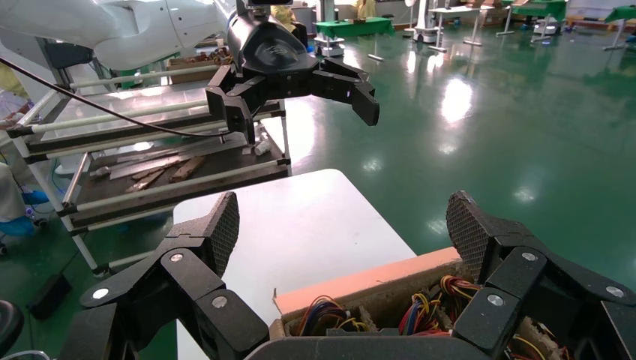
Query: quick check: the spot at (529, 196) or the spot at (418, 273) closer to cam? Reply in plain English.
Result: The spot at (418, 273), I think.
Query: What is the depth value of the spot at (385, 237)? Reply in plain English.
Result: The depth is 0.91 m.
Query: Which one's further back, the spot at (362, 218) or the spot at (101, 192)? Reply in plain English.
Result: That would be the spot at (101, 192).
